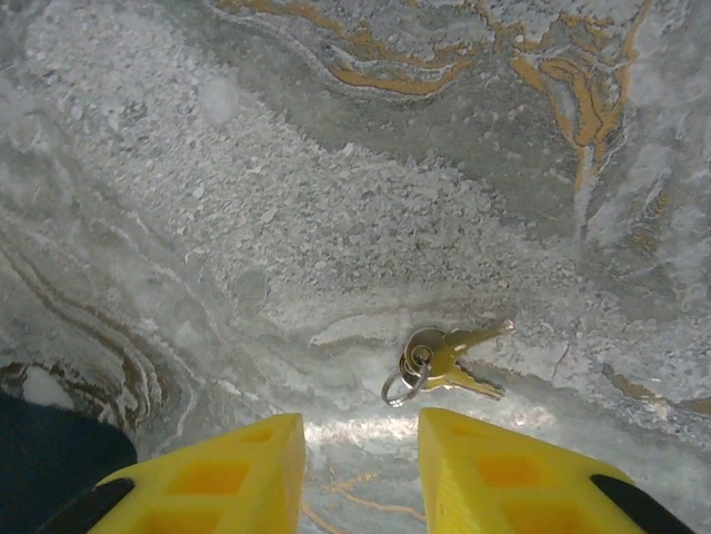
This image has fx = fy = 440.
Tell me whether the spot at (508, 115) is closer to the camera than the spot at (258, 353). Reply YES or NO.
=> YES.
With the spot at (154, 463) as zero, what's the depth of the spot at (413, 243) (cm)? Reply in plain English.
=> Just about 4.7cm.
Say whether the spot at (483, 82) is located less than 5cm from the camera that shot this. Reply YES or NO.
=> NO.
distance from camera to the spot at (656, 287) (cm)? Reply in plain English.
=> About 10.7cm.
